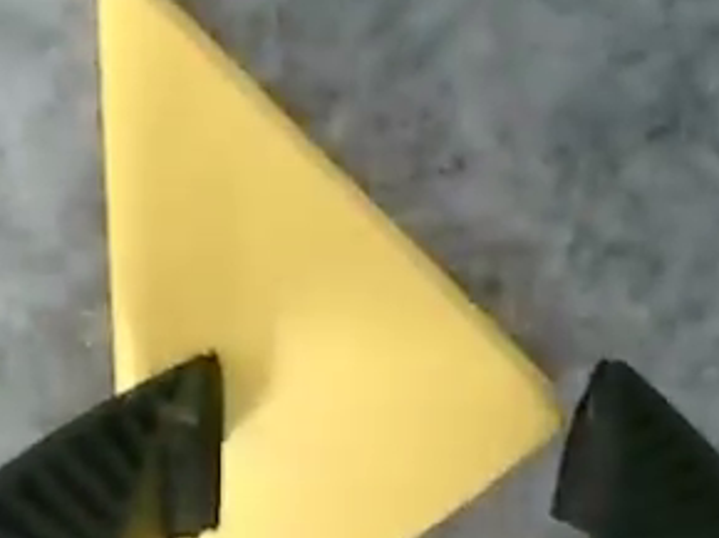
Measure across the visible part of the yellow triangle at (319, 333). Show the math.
Real size ≈ 4.1 cm
Endpoints: (116, 345), (492, 324)
Size in pixels = √((492 - 116)² + (345 - 324)²) = 377 px
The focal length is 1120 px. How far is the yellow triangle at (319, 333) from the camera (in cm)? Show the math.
Depth = focal length × real size / size in pixels = 1120 × 4.1 / 377 = 12.2 cm
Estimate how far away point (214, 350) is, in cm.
12.2
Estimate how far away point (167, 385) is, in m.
0.120
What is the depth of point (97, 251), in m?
0.119
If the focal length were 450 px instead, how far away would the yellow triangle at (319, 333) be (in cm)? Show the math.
Depth = focal length × real size / size in pixels = 450 × 4.1 / 377 = 4.9 cm
